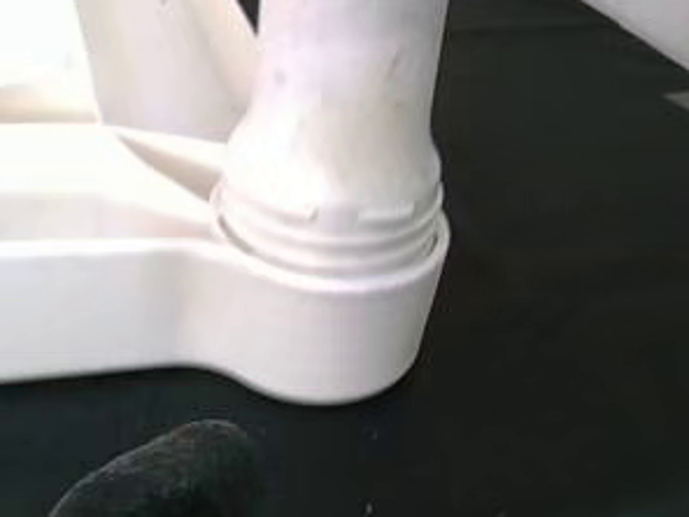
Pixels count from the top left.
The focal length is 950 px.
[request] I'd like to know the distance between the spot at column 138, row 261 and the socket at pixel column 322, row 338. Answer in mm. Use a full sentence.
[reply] The direct distance between the spot at column 138, row 261 and the socket at pixel column 322, row 338 works out to 44 millimetres.
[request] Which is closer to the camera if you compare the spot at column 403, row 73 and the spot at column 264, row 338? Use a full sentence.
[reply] For the spot at column 403, row 73 versus the spot at column 264, row 338, closer to the camera is the spot at column 403, row 73.
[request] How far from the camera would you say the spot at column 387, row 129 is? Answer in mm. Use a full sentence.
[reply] The camera sees the spot at column 387, row 129 at a depth of 205 millimetres.
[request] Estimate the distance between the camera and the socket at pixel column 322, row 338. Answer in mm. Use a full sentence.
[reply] The camera's distance to the socket at pixel column 322, row 338 comes out to 228 millimetres.
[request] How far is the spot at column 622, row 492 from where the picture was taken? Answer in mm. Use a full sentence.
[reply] The spot at column 622, row 492 lies at roughly 230 millimetres from the camera.
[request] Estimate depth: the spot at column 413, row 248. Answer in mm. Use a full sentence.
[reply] In this image, the depth of the spot at column 413, row 248 is roughly 224 millimetres.
